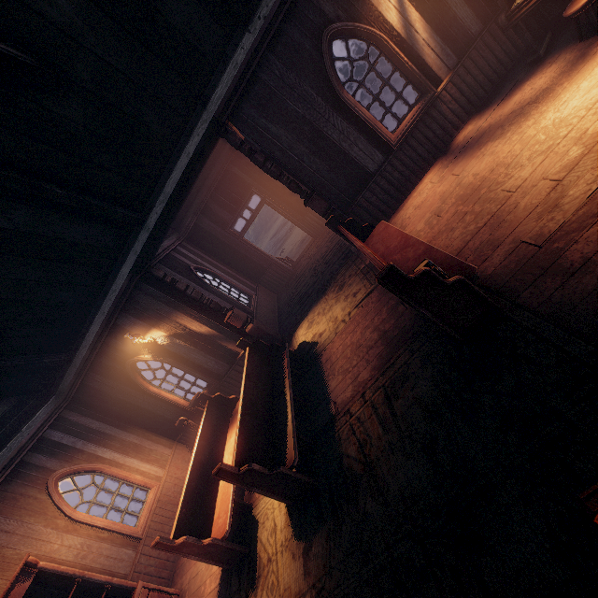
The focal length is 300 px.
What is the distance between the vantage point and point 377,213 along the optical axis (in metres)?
6.43

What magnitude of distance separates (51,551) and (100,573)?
96 centimetres

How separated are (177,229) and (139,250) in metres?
4.08

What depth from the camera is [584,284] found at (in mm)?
2555

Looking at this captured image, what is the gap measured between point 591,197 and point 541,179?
0.77 meters

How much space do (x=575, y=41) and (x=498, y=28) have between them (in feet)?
4.78

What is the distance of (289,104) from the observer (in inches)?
217

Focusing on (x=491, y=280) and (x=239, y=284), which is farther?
(x=239, y=284)

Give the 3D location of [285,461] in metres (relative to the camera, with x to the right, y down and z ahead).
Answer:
(-0.18, 2.16, 3.99)

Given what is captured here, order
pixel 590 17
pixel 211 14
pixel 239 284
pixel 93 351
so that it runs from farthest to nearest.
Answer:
pixel 239 284
pixel 93 351
pixel 211 14
pixel 590 17

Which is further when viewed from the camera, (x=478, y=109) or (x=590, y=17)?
(x=478, y=109)

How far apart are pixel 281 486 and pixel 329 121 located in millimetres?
6137

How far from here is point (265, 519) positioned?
448 cm

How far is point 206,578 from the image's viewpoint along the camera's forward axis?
506 centimetres

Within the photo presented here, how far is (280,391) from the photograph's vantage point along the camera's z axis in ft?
17.3

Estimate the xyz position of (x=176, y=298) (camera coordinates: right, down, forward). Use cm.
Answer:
(-286, -1, 697)

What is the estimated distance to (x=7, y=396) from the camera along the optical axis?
695cm

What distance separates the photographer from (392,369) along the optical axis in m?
3.93

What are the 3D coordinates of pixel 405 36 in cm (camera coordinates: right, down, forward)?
(186, -461, 525)

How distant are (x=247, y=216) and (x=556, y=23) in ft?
124

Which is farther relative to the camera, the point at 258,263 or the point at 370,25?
the point at 258,263

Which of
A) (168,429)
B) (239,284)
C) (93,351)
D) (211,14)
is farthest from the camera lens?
(239,284)

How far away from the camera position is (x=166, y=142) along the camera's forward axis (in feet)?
18.2
